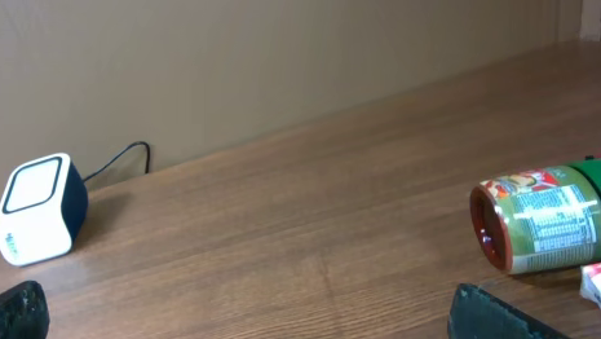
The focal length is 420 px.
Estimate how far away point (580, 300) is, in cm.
26.7
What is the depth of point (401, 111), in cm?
57.3
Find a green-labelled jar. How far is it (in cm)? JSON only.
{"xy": [560, 216], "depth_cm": 26.3}
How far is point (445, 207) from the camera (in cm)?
38.1
